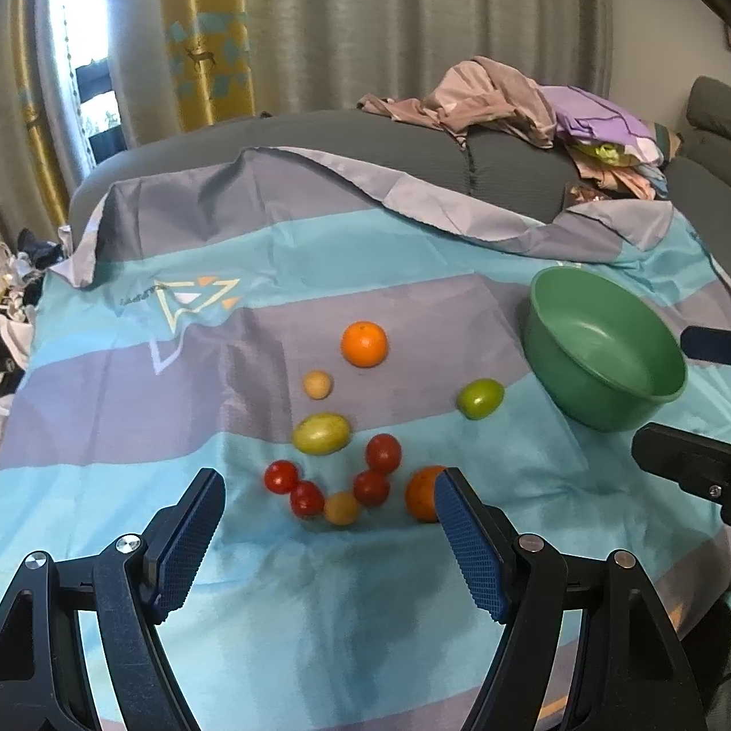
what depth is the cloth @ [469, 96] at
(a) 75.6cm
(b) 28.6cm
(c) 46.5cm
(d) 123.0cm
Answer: c
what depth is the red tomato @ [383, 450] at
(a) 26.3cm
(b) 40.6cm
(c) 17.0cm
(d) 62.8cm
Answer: a
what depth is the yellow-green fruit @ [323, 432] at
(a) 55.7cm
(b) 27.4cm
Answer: b
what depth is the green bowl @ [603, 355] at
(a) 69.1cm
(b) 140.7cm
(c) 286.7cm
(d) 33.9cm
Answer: d
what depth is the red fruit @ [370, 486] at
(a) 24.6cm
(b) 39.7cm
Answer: a
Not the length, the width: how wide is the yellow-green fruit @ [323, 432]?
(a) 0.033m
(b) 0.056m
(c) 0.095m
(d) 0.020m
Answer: a
